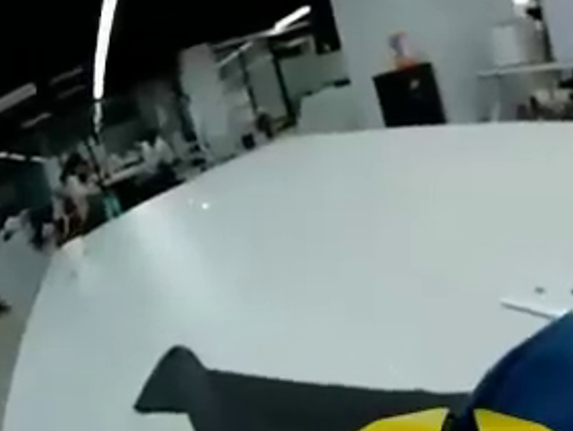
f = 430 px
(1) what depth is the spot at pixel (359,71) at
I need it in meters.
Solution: 3.12
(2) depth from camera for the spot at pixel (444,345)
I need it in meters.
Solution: 0.32
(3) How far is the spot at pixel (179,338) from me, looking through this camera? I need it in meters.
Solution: 0.52
